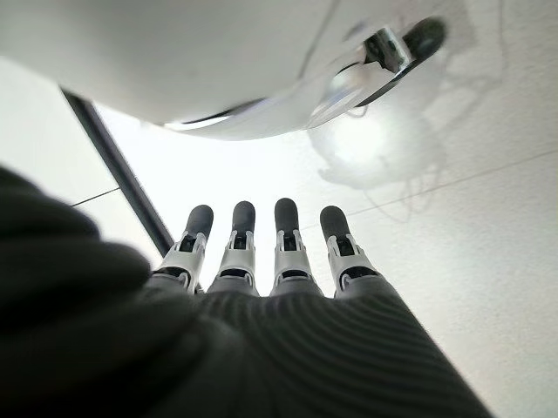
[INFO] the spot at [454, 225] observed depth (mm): 468
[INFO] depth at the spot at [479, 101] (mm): 405
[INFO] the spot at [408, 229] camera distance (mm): 489
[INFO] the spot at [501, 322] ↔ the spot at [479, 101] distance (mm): 409
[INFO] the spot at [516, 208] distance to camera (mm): 433
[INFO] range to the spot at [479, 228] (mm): 458
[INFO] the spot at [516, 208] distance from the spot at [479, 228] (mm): 63
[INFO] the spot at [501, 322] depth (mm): 486
